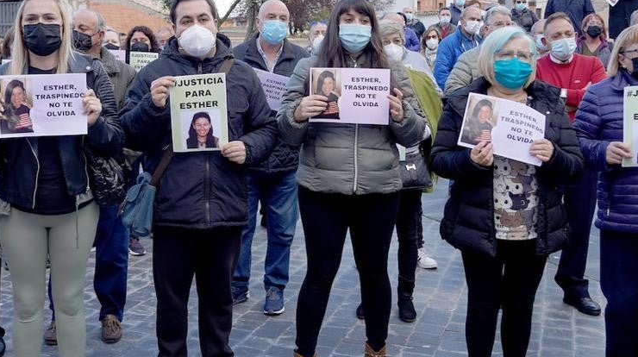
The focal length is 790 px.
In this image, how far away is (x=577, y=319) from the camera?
6345 mm

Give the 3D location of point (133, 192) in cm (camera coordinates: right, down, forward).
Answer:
(-107, 8, 455)

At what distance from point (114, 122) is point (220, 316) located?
132 centimetres

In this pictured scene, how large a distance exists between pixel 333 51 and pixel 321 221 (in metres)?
0.98

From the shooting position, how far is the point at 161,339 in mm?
4614

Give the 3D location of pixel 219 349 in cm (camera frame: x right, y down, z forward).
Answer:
(-59, 102, 475)

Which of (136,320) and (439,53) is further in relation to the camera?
(439,53)

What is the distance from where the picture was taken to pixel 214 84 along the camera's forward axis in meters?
4.27

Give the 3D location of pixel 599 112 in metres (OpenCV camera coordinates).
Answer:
(1.58, -0.38, 4.54)

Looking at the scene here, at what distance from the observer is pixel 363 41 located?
451 centimetres

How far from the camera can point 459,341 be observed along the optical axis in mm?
5841

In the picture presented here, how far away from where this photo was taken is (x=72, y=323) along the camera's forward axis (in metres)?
4.28

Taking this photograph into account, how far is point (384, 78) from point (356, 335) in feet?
7.58

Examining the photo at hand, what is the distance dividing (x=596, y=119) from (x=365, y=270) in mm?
1571

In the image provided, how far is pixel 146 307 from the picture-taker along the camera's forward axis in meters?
6.48

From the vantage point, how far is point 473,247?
430cm

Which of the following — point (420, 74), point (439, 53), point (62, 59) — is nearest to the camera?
point (62, 59)

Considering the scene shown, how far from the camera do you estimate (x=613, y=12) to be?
13498 mm

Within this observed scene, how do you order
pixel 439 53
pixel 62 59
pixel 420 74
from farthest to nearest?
pixel 439 53
pixel 420 74
pixel 62 59

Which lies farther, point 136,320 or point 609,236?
point 136,320

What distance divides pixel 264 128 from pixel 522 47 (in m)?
1.50

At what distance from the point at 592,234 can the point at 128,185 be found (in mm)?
5841
